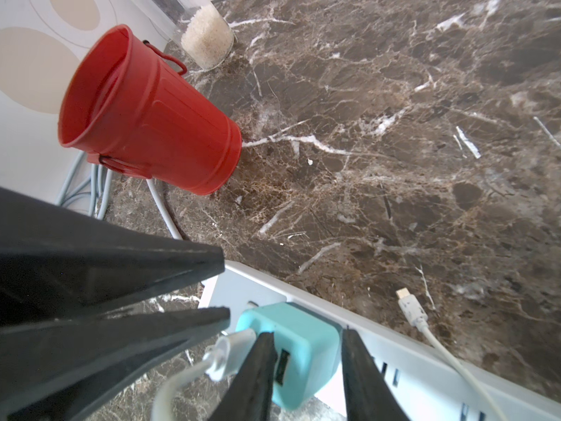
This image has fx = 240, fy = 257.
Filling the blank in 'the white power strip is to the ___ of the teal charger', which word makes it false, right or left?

Left

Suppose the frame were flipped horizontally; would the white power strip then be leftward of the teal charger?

Yes

